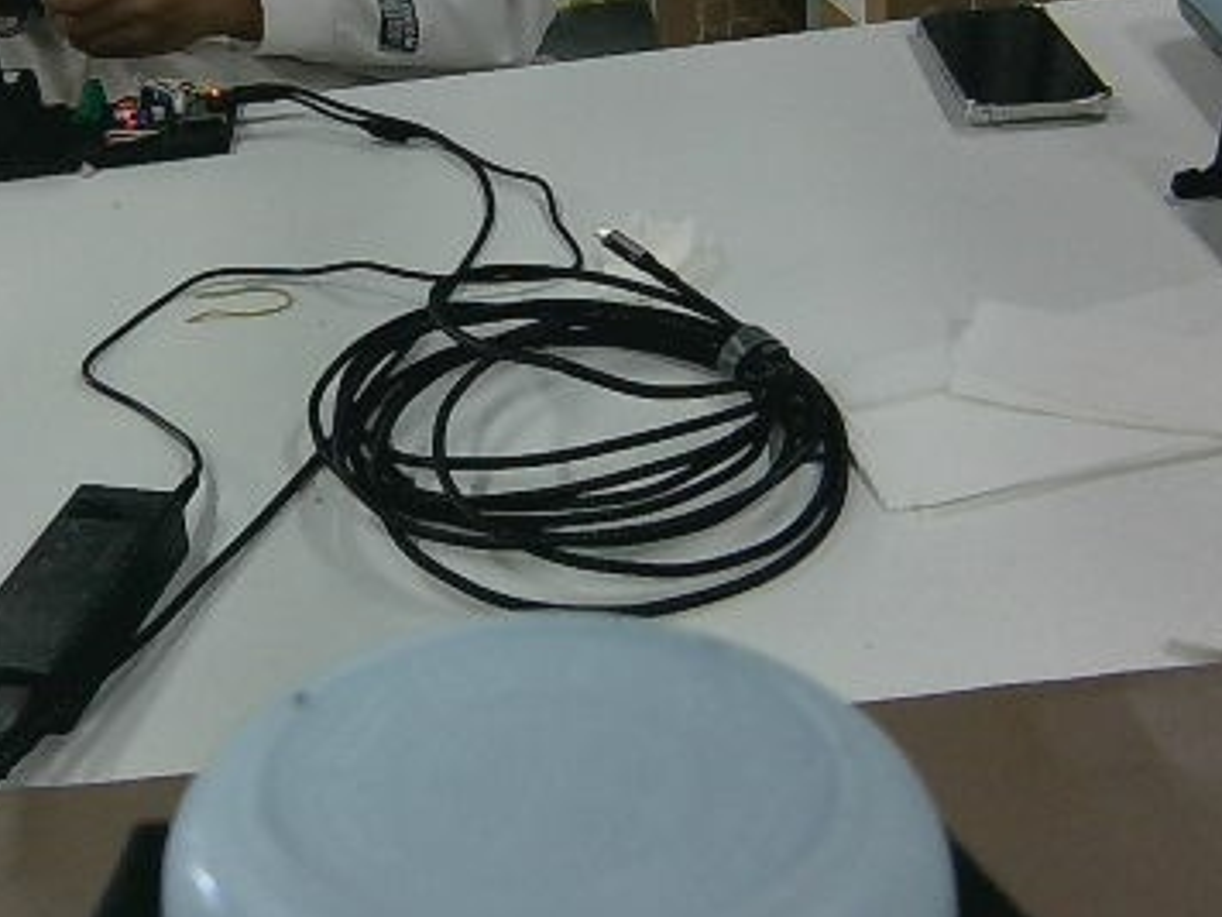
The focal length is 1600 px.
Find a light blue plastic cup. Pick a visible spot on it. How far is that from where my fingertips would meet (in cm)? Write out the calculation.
Where the fingertips would meet: at (536, 894), depth ≈ 16.0 cm
Light blue plastic cup: at (537, 877), depth ≈ 11.4 cm
Forward = object depth - fingertip depth = 11.4 - 16.0 = -4.6 cm
Right of the fingertips ≈ -0.3 cm
Down from the fingertips ≈ -1.8 cm
Total distance = √(forward² + right² + down²) = √((-4.6)² + (-0.3)² + (-1.8)²) = 4.9 cm
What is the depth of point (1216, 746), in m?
0.401
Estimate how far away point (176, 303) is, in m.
0.838
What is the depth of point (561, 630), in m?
0.144
